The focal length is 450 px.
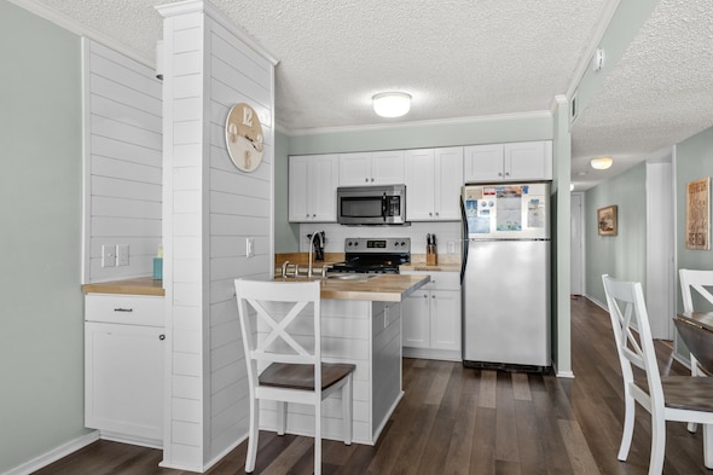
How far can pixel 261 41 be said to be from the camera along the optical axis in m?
2.79

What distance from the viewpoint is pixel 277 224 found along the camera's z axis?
480 centimetres

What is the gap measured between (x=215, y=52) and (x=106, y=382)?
195 cm

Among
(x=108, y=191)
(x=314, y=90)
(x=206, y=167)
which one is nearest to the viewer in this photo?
(x=206, y=167)

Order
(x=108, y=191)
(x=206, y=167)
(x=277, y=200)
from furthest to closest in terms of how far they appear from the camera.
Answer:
1. (x=277, y=200)
2. (x=108, y=191)
3. (x=206, y=167)

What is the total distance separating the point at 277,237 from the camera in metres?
4.79

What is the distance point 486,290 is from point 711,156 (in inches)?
84.2

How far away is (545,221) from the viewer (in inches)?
154

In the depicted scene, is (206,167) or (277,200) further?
(277,200)

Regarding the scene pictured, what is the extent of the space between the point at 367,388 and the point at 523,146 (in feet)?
9.50

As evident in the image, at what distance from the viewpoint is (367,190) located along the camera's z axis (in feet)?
15.5

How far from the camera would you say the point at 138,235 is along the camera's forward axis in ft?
9.81

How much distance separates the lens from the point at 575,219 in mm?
9110

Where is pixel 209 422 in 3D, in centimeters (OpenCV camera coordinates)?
(-77, 96, 233)

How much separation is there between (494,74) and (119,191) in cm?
272

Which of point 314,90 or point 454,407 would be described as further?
point 314,90

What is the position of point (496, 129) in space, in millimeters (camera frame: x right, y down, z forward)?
(1377, -1061, 4393)

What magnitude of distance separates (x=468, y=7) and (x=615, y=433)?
2601 mm

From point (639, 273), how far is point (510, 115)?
308 cm

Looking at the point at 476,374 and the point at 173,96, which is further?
the point at 476,374

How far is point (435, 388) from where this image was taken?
3514mm

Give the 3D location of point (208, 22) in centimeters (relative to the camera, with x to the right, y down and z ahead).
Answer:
(-78, -113, 235)

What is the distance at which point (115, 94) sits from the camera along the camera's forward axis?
9.23 feet
